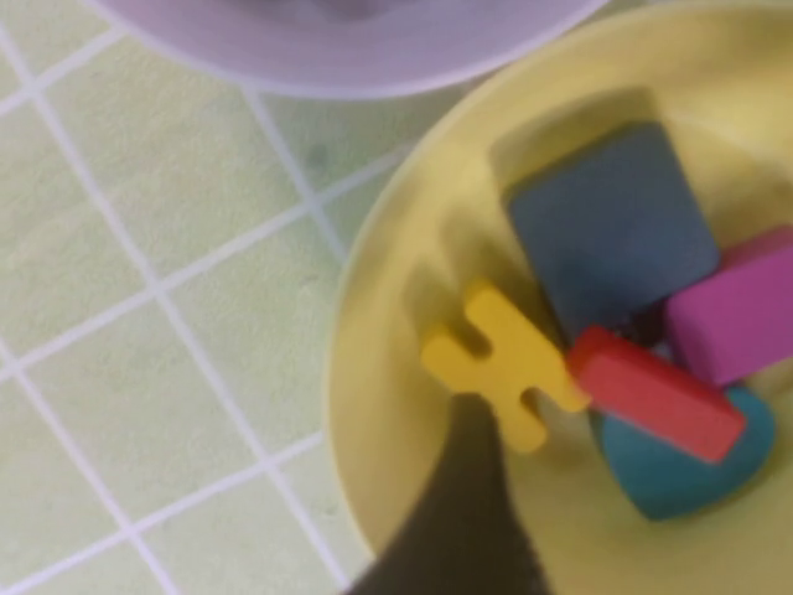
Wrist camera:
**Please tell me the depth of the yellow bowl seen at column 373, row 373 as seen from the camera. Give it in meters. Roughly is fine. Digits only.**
0.15

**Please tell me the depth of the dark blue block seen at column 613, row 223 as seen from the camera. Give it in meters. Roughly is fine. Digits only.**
0.15

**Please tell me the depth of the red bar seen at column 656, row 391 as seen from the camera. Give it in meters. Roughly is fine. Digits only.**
0.14

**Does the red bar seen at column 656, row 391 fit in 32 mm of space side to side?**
yes

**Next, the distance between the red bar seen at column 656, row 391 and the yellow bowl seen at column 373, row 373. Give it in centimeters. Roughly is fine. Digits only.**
5

